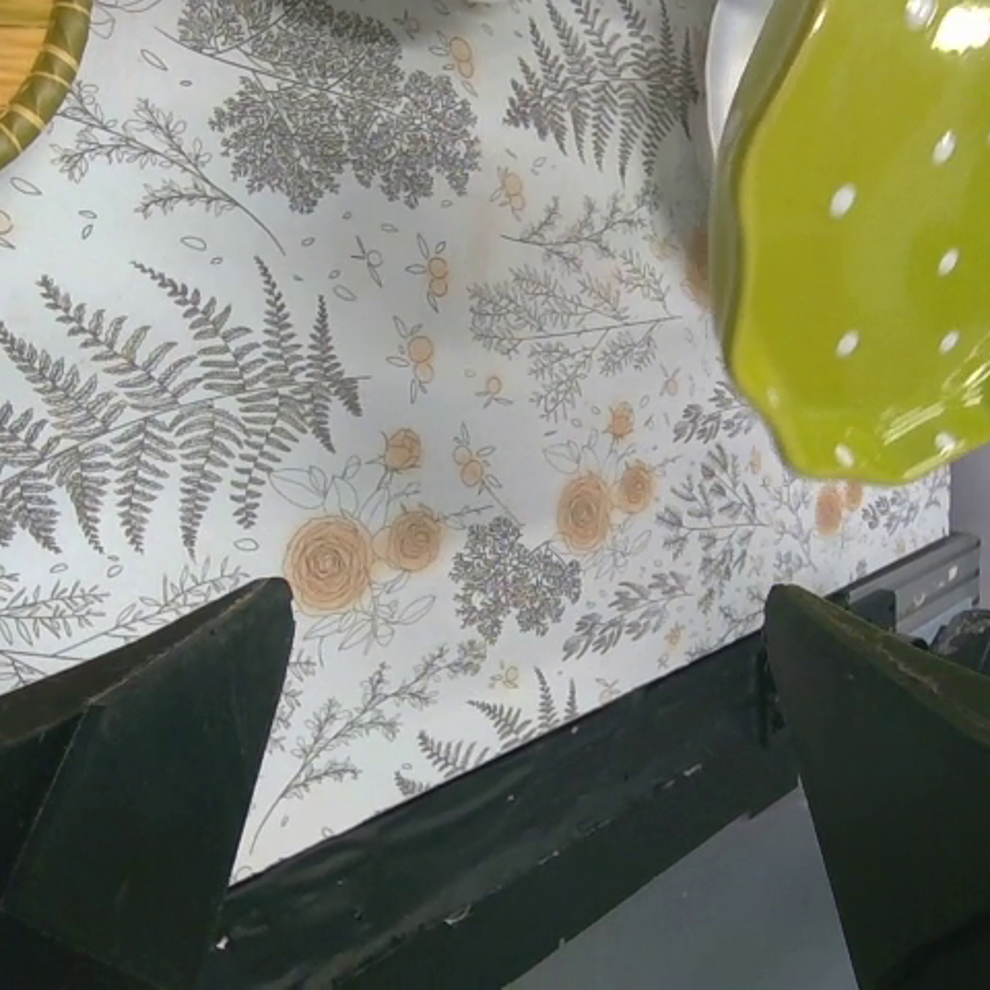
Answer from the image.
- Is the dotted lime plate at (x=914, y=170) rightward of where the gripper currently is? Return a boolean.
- true
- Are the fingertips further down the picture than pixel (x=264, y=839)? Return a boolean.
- false
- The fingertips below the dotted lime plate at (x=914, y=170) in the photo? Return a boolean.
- true
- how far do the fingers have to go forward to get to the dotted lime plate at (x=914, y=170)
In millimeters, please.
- approx. 124 mm
